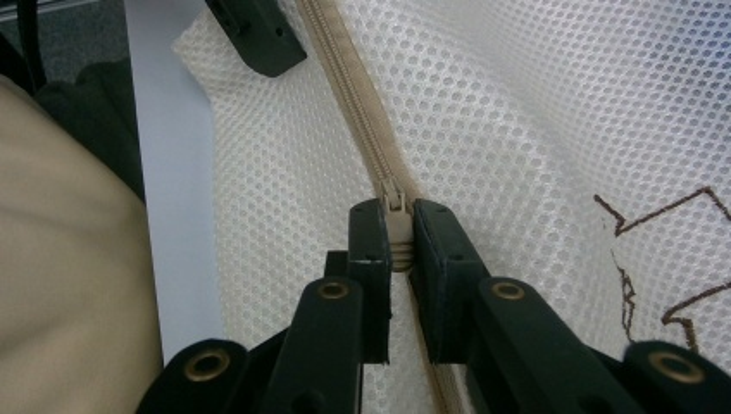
Prompt: depth from camera for the spot at pixel (638, 259)
Response: 5.0 inches

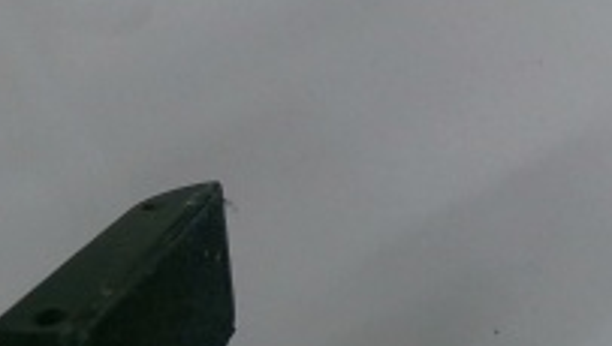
Prompt: depth from camera for the spot at pixel (79, 88)
Response: 7.6 inches

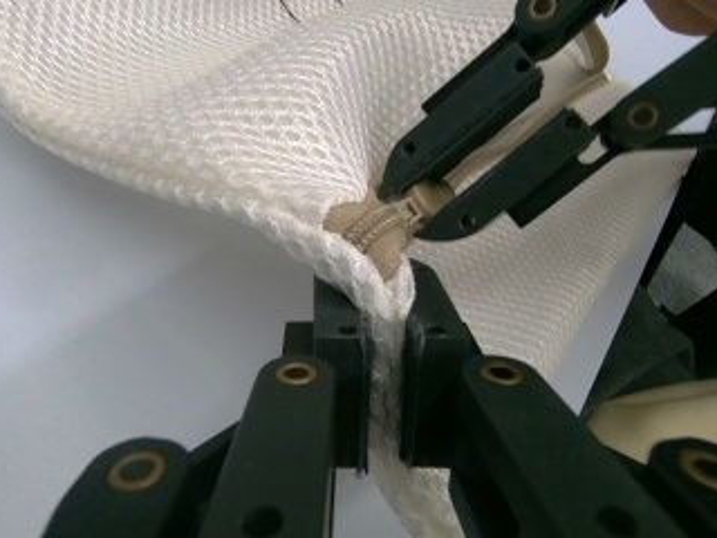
Prompt: depth from camera for the spot at pixel (603, 308)
Response: 8.0 inches

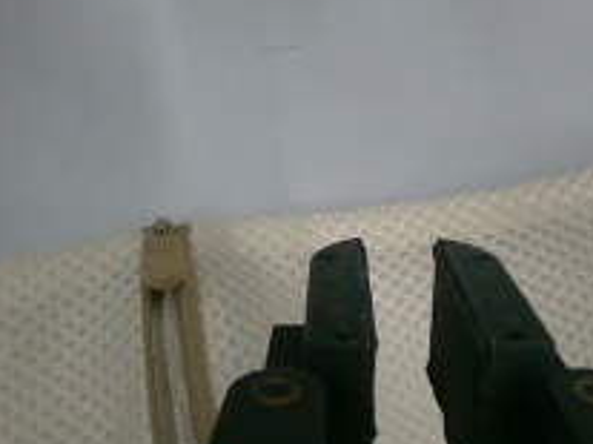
Prompt: depth from camera for the spot at pixel (342, 428)
Response: 3.0 inches

